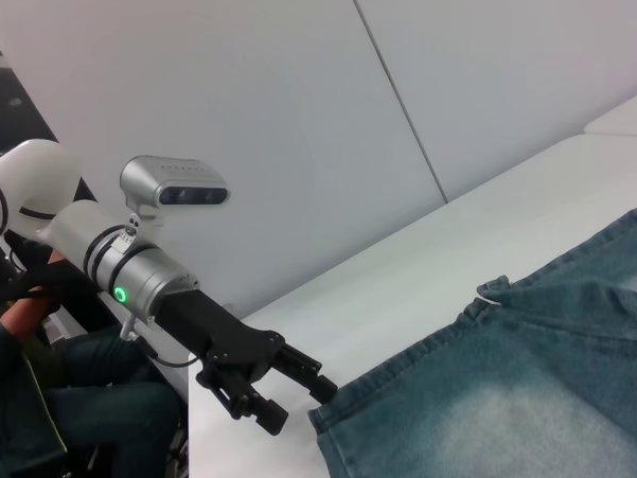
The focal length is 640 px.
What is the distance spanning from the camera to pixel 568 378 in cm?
41.5

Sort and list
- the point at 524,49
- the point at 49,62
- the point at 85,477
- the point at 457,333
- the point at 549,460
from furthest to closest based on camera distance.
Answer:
1. the point at 85,477
2. the point at 524,49
3. the point at 49,62
4. the point at 457,333
5. the point at 549,460

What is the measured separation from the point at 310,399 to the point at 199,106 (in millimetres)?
396

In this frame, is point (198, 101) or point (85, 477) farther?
point (85, 477)

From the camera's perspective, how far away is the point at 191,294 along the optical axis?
522mm

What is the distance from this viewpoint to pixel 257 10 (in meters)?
0.77

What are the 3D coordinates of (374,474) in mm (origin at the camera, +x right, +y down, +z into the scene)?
(37, 156, 428)

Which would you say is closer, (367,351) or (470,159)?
(367,351)

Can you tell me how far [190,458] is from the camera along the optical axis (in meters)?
0.58

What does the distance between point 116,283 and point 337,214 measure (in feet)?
1.26

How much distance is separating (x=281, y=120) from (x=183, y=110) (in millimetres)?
119

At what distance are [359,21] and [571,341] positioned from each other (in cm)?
50.6

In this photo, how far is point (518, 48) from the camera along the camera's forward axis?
83.8 cm

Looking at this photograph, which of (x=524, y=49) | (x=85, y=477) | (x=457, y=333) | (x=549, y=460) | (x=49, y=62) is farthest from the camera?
(x=85, y=477)

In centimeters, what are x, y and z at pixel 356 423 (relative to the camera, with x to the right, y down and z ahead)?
(2.9, 14.0, 48.8)

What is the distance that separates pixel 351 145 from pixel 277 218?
0.445 feet

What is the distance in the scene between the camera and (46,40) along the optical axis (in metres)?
0.73

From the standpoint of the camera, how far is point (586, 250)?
55.1 centimetres

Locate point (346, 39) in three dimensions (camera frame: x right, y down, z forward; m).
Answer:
(0.034, -0.246, 0.796)

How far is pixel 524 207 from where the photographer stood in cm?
72.0

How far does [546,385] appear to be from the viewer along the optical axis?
42.0cm

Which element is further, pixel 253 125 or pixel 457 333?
pixel 253 125

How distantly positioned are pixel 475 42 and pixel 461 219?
234mm
